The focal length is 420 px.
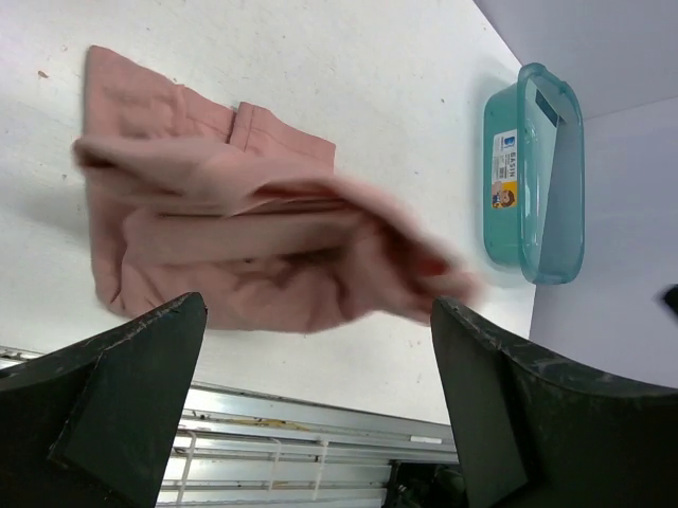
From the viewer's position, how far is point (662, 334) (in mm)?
700

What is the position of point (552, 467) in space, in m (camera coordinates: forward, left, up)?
(0.069, -0.037, -0.035)

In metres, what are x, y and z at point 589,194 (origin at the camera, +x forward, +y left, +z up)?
(0.865, -0.543, 0.134)

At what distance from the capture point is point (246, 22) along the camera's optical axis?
0.437m

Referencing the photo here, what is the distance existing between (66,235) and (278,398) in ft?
0.867

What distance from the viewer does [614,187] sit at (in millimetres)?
831

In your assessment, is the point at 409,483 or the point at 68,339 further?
the point at 409,483

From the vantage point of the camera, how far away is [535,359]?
8.7 centimetres

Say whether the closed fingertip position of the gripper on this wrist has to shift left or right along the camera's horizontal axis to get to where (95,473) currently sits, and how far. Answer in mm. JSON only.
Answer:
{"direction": "left", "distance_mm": 42}

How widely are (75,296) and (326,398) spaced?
0.291 meters

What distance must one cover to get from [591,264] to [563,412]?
35.14 inches

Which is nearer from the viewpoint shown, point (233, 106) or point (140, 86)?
point (140, 86)

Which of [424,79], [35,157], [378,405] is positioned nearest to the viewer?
[35,157]

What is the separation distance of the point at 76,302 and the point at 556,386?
14.35 inches

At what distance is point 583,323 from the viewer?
31.28 inches

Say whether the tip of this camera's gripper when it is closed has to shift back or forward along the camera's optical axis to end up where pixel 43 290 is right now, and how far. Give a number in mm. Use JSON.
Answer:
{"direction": "forward", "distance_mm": 174}

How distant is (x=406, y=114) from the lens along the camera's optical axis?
595mm

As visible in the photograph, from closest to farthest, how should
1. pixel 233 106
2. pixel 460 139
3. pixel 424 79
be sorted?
pixel 233 106, pixel 424 79, pixel 460 139

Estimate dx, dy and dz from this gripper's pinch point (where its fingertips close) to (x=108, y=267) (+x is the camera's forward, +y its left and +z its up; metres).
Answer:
(0.195, 0.180, 0.009)

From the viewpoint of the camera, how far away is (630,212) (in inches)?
31.33

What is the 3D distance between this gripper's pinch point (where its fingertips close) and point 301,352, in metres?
0.339

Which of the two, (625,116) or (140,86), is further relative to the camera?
(625,116)

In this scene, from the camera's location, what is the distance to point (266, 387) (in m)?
0.444

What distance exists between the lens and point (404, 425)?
58.5 centimetres

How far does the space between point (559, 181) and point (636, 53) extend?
24.8cm

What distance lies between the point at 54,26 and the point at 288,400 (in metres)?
0.411

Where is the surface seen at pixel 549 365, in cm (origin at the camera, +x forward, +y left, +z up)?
(8.3, -4.4, -2.2)
